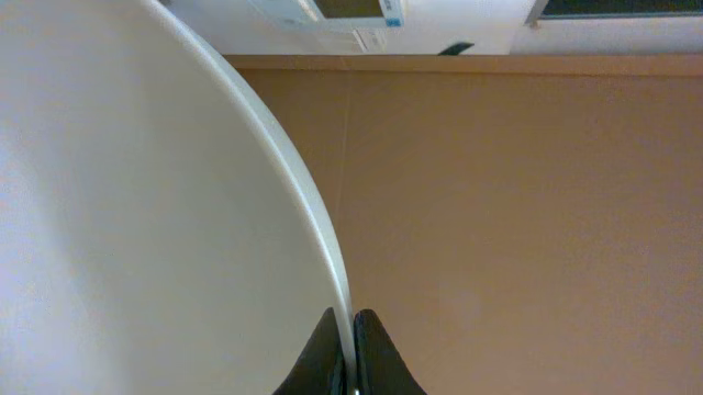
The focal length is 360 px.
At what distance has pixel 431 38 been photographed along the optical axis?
1.212 feet

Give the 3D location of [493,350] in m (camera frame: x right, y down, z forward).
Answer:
(0.173, 0.184, 0.422)

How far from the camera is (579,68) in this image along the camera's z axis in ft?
1.289

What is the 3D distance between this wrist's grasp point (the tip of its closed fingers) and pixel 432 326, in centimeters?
38.2

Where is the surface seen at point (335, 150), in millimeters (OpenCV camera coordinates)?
(-17, -60, 471)

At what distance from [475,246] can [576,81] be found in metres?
0.220

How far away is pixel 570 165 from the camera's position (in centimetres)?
40.5

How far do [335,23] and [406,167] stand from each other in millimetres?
195

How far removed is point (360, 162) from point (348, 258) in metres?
0.126

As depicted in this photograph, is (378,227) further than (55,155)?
Yes

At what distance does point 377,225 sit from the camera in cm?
45.9

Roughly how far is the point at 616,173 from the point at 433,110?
21.6cm

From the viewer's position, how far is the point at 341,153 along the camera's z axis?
469 mm

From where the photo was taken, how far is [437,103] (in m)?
0.440

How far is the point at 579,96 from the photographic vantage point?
40.1cm

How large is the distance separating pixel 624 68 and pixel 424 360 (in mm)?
403

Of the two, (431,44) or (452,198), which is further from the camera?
(452,198)

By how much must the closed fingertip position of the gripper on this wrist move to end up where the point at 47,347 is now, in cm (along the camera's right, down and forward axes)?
(-11.8, 2.5, 4.4)

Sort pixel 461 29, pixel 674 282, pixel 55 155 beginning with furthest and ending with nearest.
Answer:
pixel 674 282, pixel 461 29, pixel 55 155

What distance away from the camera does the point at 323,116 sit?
47.5 cm

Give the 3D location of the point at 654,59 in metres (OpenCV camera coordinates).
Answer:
(0.320, -0.143, 0.370)

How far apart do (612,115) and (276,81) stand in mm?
411

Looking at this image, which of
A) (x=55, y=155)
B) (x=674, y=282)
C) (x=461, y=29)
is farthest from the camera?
(x=674, y=282)

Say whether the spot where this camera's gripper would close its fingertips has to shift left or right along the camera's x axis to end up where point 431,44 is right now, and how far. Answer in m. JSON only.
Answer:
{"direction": "right", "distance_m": 0.090}

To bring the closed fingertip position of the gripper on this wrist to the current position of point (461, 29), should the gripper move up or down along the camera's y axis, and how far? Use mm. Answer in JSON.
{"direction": "up", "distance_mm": 197}

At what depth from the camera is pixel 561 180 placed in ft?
1.336
